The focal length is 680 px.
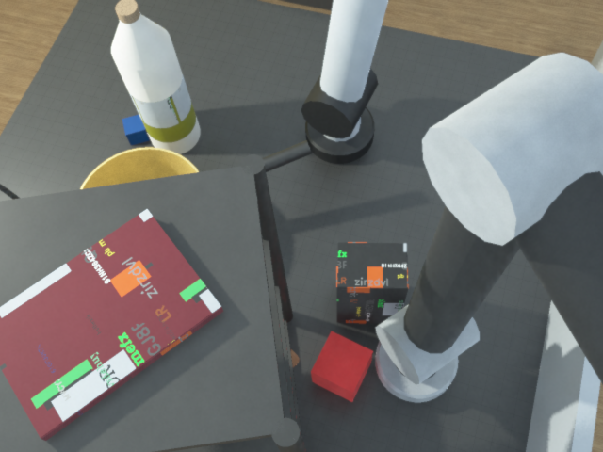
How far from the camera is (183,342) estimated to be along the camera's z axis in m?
0.56

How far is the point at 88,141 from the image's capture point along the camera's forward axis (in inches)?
47.10

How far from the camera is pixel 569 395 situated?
2.622 ft

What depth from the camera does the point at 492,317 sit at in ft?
3.36

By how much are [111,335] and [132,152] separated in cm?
54.6

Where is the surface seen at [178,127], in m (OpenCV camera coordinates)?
(-0.202, -0.162, 1.111)

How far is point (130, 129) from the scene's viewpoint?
116.1 centimetres

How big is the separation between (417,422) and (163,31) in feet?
2.19

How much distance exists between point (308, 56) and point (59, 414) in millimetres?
885

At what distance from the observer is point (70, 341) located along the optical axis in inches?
21.78

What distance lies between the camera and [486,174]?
1.327ft

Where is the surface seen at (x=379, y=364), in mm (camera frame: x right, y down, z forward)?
(111, 198, 968)

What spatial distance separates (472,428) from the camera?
0.96 metres

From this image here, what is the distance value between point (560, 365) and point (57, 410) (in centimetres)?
63.0

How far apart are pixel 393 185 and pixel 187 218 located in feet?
1.91

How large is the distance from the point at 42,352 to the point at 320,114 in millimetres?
621

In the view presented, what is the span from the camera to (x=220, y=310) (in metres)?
0.56

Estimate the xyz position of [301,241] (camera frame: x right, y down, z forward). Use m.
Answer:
(0.001, 0.025, 1.093)
